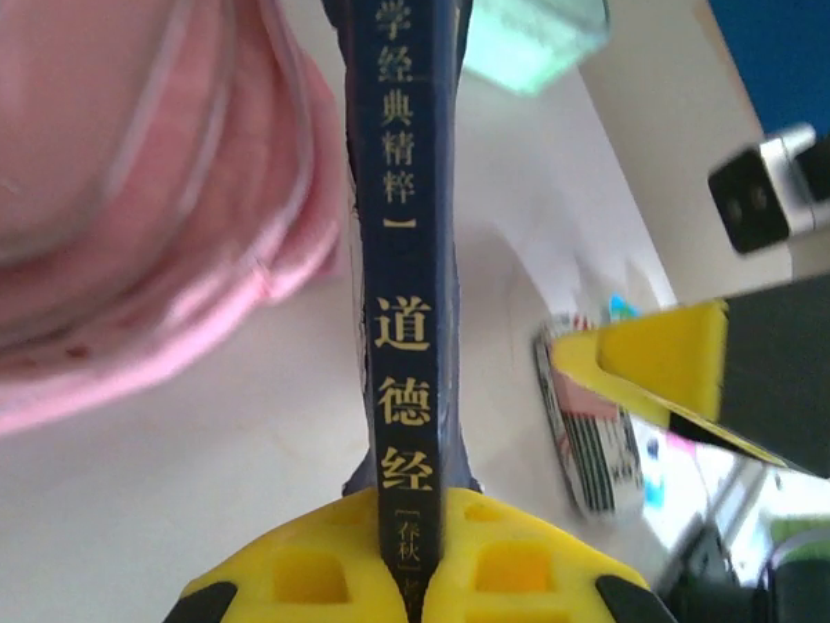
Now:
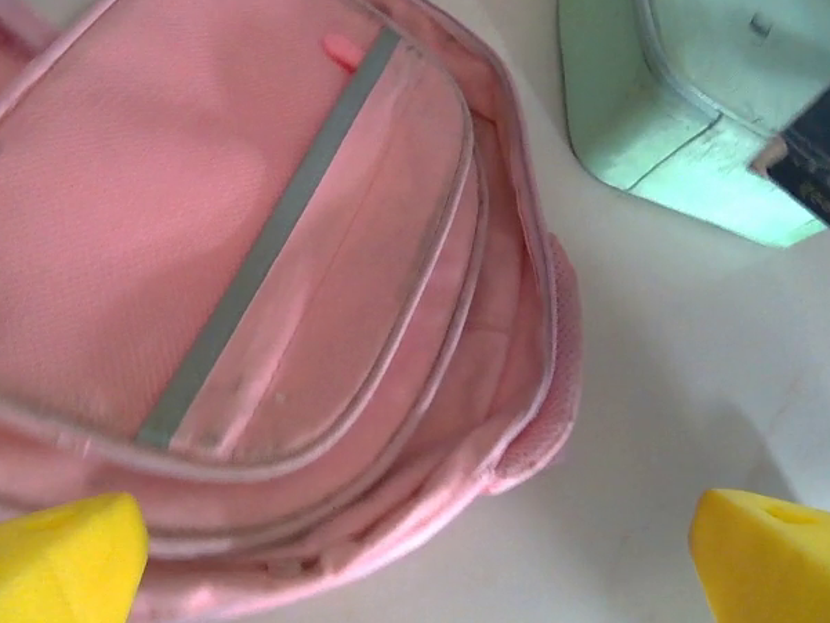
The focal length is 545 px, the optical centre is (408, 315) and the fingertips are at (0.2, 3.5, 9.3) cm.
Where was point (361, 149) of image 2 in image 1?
out of view
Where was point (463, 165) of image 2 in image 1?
out of view
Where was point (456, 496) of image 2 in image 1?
[230, 289]
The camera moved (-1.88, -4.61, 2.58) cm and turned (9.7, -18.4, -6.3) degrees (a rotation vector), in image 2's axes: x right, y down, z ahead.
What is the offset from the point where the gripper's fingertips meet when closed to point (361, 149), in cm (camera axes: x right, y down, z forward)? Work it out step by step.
Same point in image 1: out of view, so can't triangulate
Estimated depth ≈ 21.4 cm
Right of the camera = (x - centre x) × depth / focal length = (361 - 408) × 21.4 / 545 = -1.8 cm
Down from the camera = (y - centre y) × depth / focal length = (149 - 315) × 21.4 / 545 = -6.5 cm
Offset = (right, down, depth) - fingertips = (-1.8, -6.5, 21.4) - (0.2, 3.5, 9.3) = (-2.0, -10.0, 12.1) cm
Is that point where the fingertips would close? no
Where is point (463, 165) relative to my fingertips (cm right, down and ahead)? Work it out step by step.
Same point in image 1: out of view, so can't triangulate
Estimated depth ≈ 22.7 cm
Right of the camera = (x - centre x) × depth / focal length = (463 - 408) × 22.7 / 545 = 2.3 cm
Down from the camera = (y - centre y) × depth / focal length = (165 - 315) × 22.7 / 545 = -6.2 cm
Offset = (right, down, depth) - fingertips = (2.3, -6.2, 22.7) - (0.2, 3.5, 9.3) = (2.1, -9.7, 13.4) cm
Is that point where the fingertips would close? no
